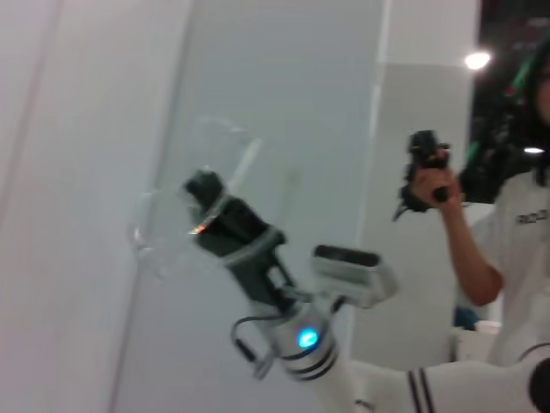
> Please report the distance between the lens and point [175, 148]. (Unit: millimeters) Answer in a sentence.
Measured from the camera, point [175, 148] is 1007 mm away.
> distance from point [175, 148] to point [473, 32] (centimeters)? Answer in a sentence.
From point [175, 148] to point [473, 32] it is 162.3 cm.
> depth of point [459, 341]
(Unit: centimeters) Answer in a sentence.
In camera coordinates, point [459, 341] has a depth of 186.6 cm.
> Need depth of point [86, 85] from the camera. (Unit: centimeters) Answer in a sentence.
Relative to the camera, point [86, 85] sits at a depth of 74.4 cm.
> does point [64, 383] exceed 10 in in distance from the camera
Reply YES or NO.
YES
